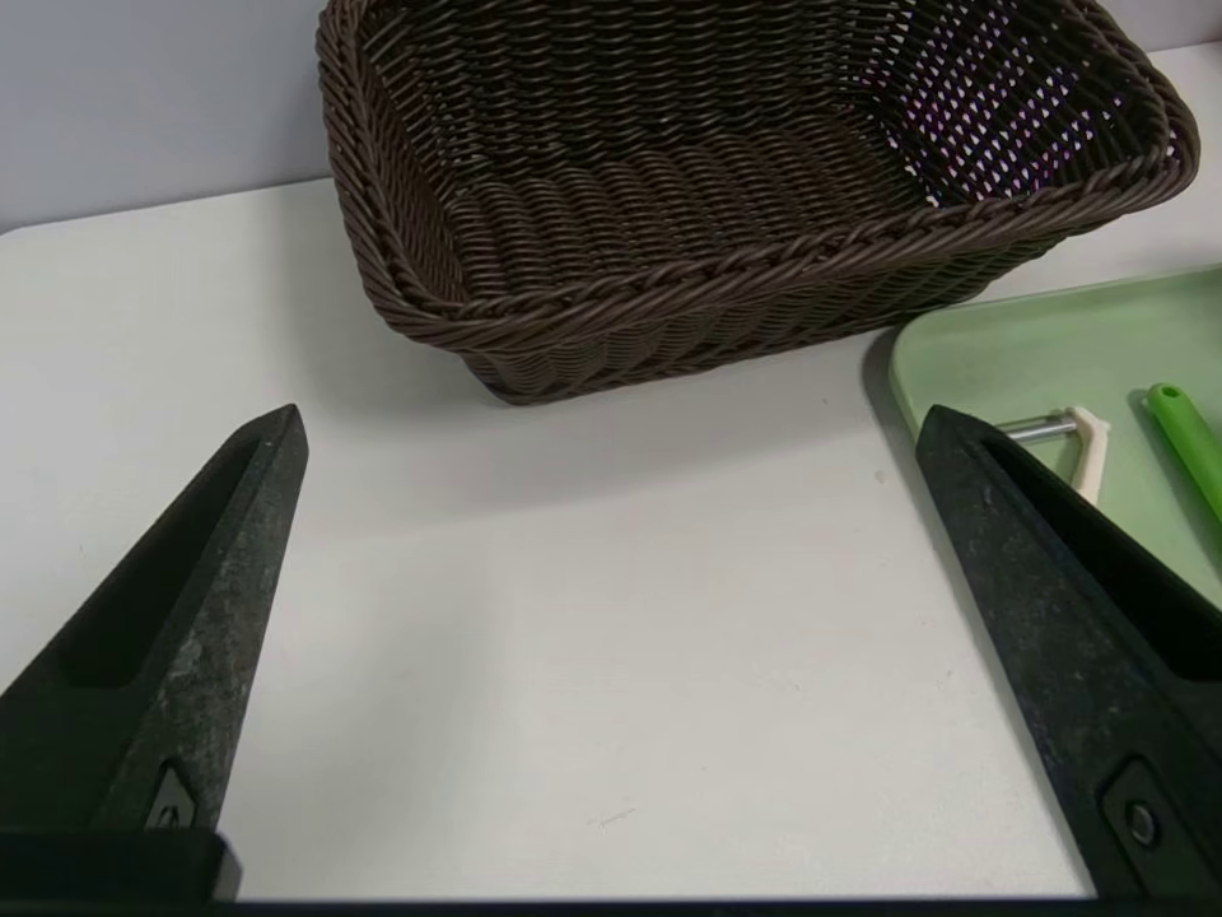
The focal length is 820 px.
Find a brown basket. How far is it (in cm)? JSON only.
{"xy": [724, 164], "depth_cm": 41.7}
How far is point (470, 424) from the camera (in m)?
0.357
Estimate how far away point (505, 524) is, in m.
0.332
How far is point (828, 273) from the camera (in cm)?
26.6
